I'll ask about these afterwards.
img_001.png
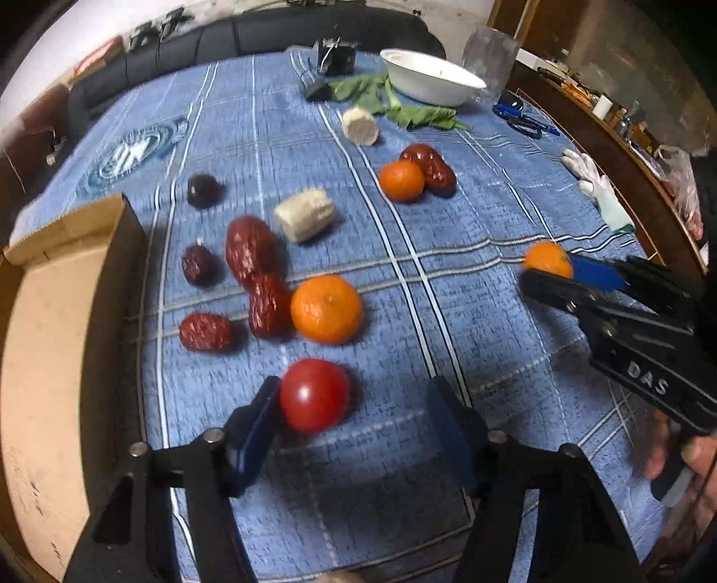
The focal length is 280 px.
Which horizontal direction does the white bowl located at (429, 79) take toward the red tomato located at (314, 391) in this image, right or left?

left

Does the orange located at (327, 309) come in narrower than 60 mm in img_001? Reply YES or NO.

YES.

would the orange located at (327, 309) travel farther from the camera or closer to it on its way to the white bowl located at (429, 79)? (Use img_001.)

farther

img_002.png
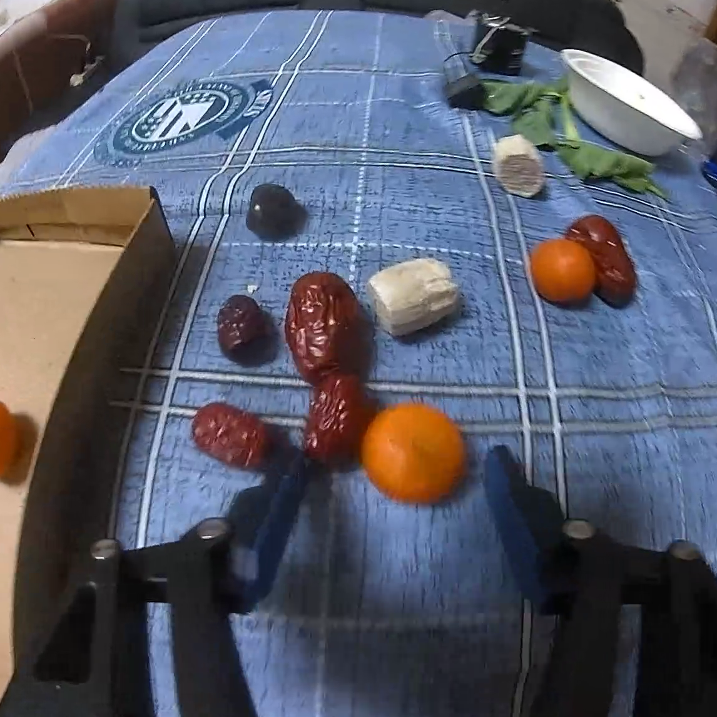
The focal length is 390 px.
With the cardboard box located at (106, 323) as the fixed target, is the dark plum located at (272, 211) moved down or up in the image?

down

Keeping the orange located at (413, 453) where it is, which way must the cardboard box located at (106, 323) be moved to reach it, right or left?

right

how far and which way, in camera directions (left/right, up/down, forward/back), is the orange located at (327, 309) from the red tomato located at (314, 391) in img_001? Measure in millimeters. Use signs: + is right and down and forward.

(3, -31, 17)

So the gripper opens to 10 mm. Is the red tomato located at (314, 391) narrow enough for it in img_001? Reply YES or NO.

NO.

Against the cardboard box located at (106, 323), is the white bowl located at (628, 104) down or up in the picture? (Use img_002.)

up

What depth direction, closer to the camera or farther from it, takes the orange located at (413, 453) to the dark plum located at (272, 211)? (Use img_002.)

farther

